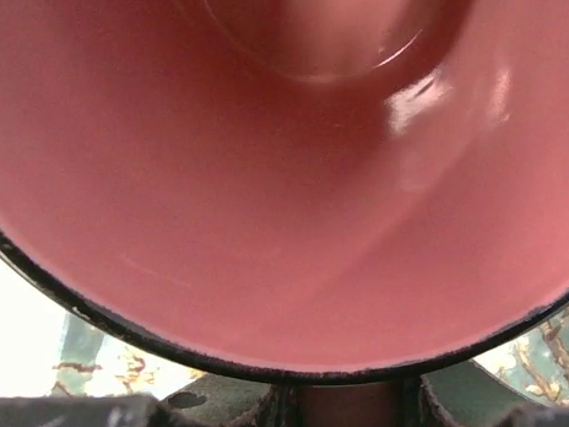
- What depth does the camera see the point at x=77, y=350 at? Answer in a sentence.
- I'd say 240 millimetres.
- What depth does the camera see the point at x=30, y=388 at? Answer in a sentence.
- It's 260 millimetres away.
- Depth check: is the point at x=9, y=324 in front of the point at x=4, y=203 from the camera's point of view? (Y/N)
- N.
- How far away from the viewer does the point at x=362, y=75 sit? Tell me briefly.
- About 139 millimetres from the camera.
